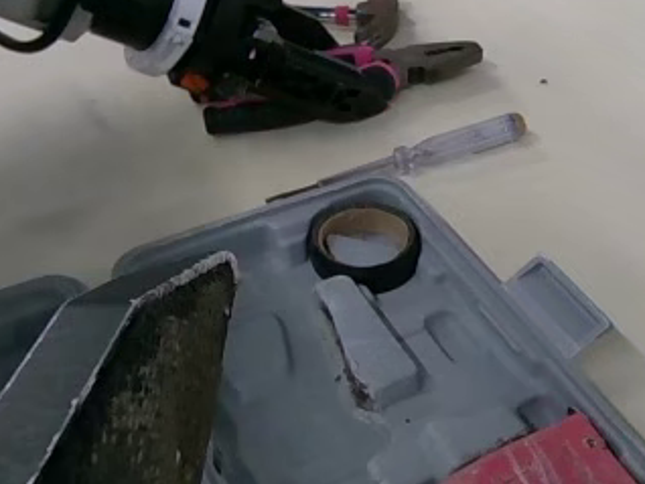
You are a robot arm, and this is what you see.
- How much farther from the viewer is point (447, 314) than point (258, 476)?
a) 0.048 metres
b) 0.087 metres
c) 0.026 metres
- a) 0.048 metres
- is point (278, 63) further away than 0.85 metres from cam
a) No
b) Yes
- a) No
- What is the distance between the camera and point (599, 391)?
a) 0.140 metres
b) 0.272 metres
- b) 0.272 metres
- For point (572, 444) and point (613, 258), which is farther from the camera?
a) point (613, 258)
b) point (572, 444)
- a) point (613, 258)
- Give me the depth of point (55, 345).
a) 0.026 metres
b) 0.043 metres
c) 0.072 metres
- c) 0.072 metres
